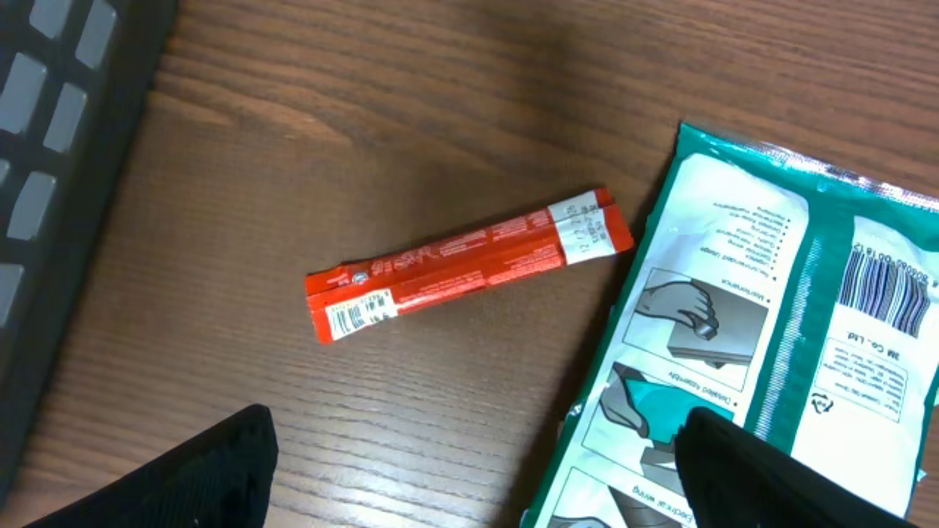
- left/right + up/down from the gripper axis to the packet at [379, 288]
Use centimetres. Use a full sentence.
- The in-plane displacement from the gripper axis to the packet at [379, 288] amounts to 4.3 centimetres to the left and 3.7 centimetres down.
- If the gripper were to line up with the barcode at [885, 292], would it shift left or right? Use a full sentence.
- The barcode at [885, 292] lies to the gripper's right.
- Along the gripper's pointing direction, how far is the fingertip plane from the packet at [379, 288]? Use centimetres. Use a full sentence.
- Ignoring sideways offset, the packet at [379, 288] is ahead of the fingertips along the tool axis by 12.6 centimetres.
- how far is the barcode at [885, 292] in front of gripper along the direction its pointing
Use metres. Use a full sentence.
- In the pointing direction, the distance still to close between the jaws and the barcode at [885, 292] is 0.106 metres.
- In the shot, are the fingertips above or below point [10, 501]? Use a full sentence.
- The fingertips appear above point [10, 501] in the shot.
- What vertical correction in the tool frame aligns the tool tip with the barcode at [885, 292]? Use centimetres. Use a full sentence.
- The TCP, moving up or down in the gripper's own frame to center on the barcode at [885, 292], needs to go 2.8 centimetres down.
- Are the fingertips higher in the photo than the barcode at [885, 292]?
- No.
